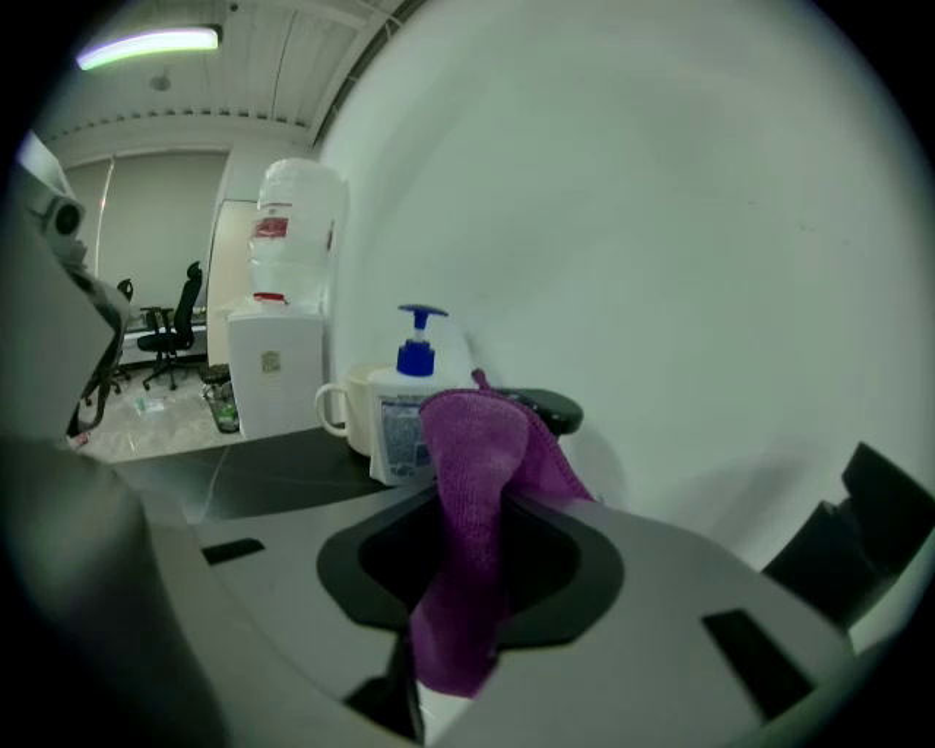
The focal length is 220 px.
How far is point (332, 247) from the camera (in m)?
0.589
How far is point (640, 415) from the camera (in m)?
0.107
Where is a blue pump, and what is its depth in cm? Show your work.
Position in the image: (417, 357)
Opposite edges: (419, 376), (423, 306)
Size in the image = √((423 − 419)² + (376 − 306)²) = 70 px
Actual size ≈ 5.4 cm
Depth = focal length × actual size / size in the image = 220 × 5.4 / 70 = 17.0 cm
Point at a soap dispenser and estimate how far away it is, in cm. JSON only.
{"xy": [401, 458], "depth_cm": 18.4}
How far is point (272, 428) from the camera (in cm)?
59.5
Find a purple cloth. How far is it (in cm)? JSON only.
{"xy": [488, 444], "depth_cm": 9.3}
